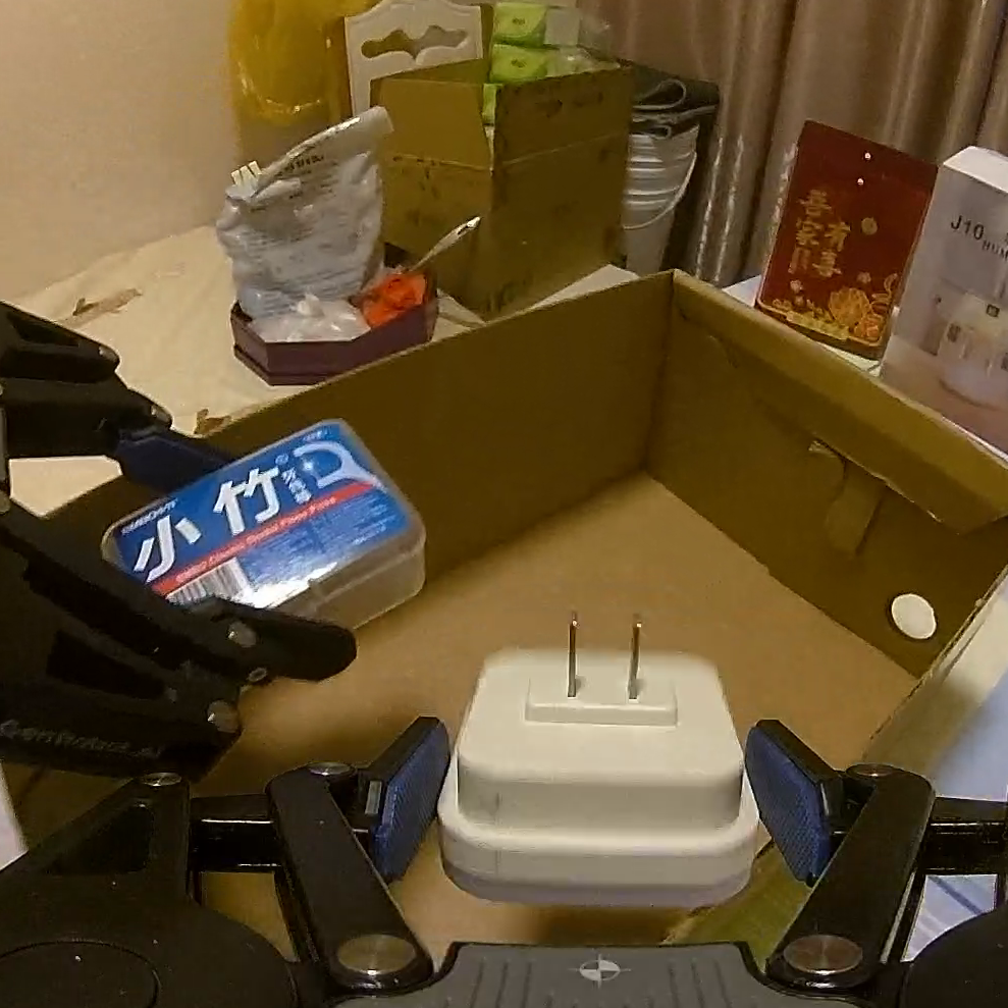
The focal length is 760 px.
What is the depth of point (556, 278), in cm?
128.0
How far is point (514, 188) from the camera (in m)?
1.057
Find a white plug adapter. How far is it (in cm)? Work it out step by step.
Location: (596, 765)
Endpoints: (448, 772), (744, 780)
Size in the image = sqrt((744 - 448)**2 + (780 - 772)**2) = 296 px
Actual size ~ 4.8 cm
Distance from the camera = focal length * actual size / size in the image = 760 * 4.8 / 296 = 12.3 cm
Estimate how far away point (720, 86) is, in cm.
137.8
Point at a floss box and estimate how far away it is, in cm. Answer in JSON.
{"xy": [265, 531], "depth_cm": 18.9}
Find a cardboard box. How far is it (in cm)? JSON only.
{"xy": [703, 562], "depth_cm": 39.4}
